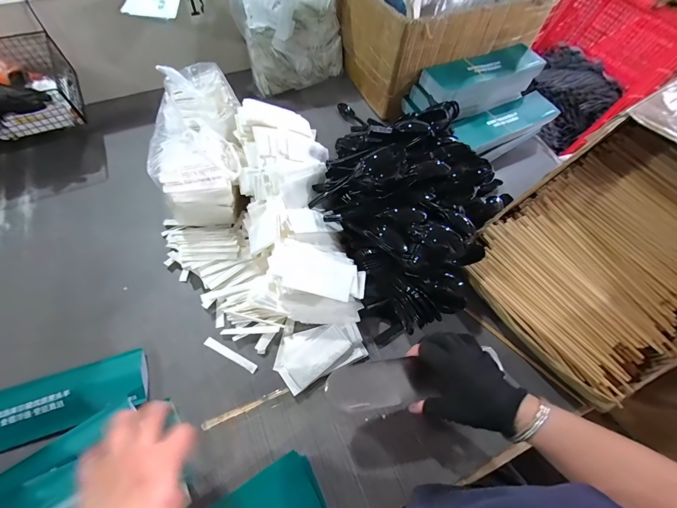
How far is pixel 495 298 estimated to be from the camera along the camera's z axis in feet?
1.622

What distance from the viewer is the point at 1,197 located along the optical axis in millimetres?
590

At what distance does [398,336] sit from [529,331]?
0.196m

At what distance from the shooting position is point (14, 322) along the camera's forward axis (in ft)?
1.587

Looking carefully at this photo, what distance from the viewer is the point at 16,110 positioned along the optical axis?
551mm

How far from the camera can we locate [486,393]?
1.196ft

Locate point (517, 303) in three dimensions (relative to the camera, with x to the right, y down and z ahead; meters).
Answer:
(0.276, 0.077, 0.483)

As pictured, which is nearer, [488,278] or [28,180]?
[488,278]

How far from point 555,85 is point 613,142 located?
3.564 feet

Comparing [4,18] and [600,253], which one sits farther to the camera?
[4,18]

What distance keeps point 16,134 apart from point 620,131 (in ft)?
3.480

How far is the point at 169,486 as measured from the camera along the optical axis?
0.271 m

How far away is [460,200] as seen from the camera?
499mm

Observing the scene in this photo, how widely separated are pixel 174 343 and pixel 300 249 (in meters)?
0.244

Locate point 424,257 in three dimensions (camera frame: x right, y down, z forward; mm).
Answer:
(128, 5, 463)

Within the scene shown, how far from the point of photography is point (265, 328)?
19.09 inches

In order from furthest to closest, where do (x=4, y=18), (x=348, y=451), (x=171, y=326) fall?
(x=4, y=18), (x=171, y=326), (x=348, y=451)

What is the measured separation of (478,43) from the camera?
676 mm

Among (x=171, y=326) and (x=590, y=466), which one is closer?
(x=590, y=466)

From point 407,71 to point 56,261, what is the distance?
74.2cm

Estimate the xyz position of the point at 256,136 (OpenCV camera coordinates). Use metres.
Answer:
(-0.139, -0.199, 0.529)

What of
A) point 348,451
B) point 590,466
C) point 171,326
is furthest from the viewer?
point 171,326

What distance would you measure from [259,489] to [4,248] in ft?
1.934
